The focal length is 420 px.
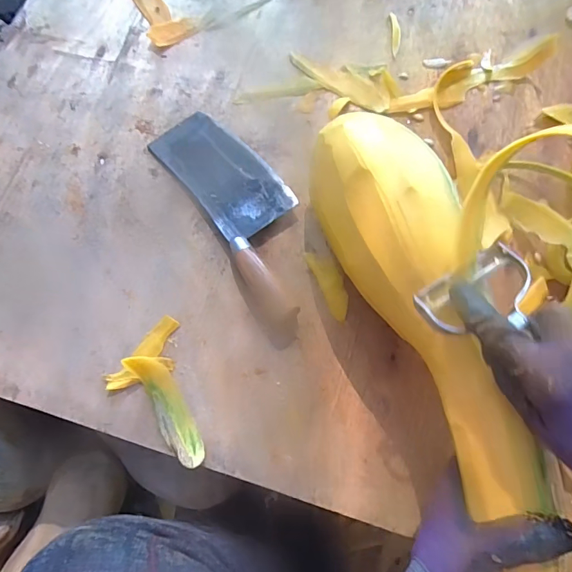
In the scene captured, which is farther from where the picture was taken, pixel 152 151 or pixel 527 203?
pixel 152 151

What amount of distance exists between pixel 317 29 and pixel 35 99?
0.36 m

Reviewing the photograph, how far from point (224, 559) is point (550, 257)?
411mm

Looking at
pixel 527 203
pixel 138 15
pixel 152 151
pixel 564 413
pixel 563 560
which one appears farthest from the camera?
pixel 138 15

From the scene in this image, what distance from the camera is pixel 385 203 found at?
1.090 ft

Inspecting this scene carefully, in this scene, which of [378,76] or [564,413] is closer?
[564,413]

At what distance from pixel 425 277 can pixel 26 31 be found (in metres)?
0.60

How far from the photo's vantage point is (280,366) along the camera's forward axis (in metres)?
0.41

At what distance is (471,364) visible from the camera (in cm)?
30.7

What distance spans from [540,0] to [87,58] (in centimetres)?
57.7

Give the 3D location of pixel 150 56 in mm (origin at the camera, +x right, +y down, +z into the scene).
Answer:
(-171, -289, 527)

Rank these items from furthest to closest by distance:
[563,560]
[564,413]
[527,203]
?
[527,203], [563,560], [564,413]

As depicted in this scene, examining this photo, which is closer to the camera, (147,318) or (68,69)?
(147,318)

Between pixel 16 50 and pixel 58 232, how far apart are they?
0.28 metres

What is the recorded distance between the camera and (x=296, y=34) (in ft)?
1.74

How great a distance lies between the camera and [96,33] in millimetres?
545

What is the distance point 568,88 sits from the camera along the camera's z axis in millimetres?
489

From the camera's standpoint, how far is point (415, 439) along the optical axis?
0.39 metres

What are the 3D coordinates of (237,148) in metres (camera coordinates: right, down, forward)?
(-0.055, -0.156, 0.475)

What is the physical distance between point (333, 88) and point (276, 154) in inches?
4.40

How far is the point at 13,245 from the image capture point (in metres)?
0.45

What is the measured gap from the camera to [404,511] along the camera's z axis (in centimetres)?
36.9

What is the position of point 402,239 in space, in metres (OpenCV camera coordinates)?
(0.090, -0.036, 0.326)
